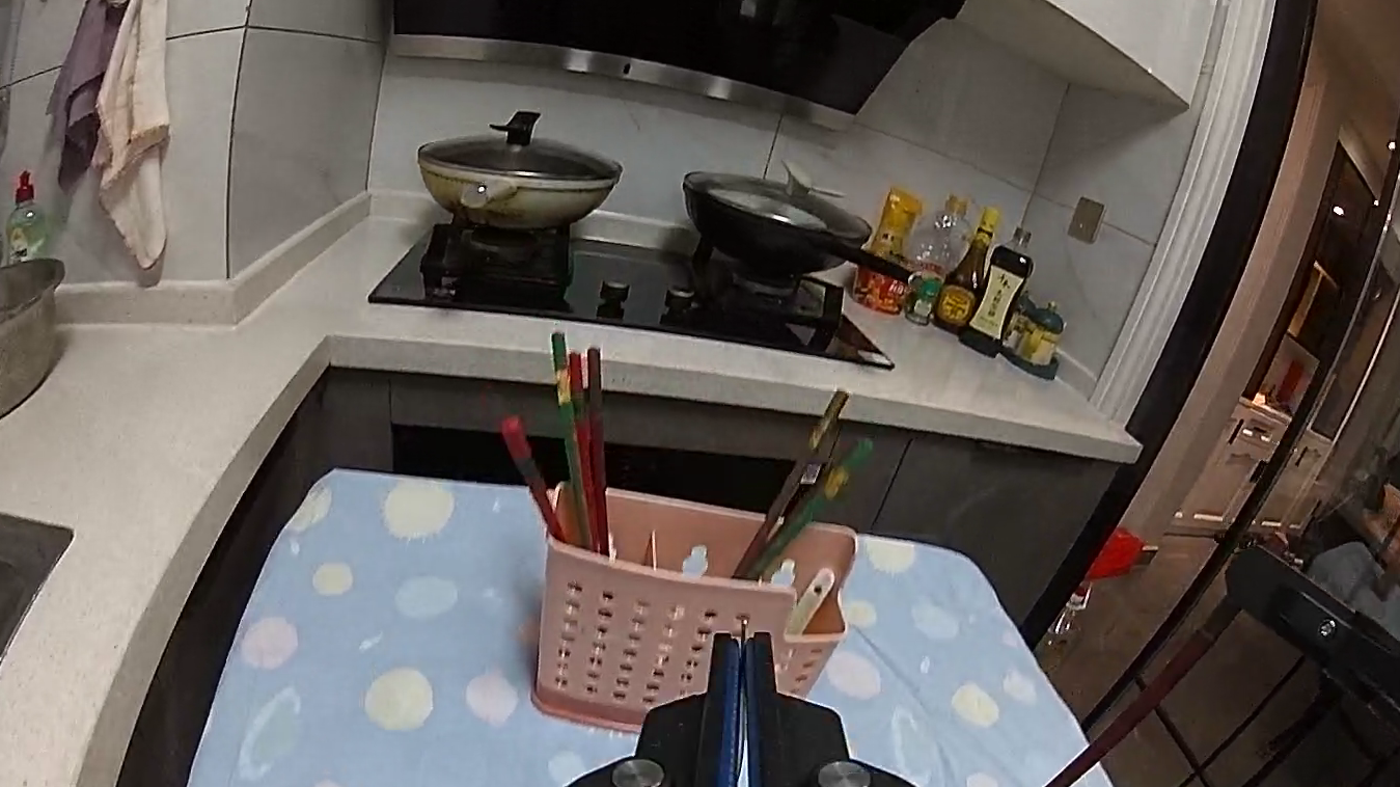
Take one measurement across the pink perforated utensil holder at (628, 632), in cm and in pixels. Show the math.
Actual span: about 17.5 cm
Edge pixels: (543, 598), (839, 641)
Span in pixels = sqrt((839 - 543)^2 + (641 - 598)^2) = 299 px
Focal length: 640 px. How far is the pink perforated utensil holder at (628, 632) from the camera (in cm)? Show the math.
Distance = focal length * actual span / span in pixels = 640 * 17.5 / 299 = 37.5 cm
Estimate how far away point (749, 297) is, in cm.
99.6
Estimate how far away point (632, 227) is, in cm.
117.0
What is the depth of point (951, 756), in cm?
44.1
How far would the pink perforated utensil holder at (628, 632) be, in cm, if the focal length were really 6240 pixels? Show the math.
Distance = focal length * actual span / span in pixels = 6240 * 17.5 / 299 = 365.2 cm
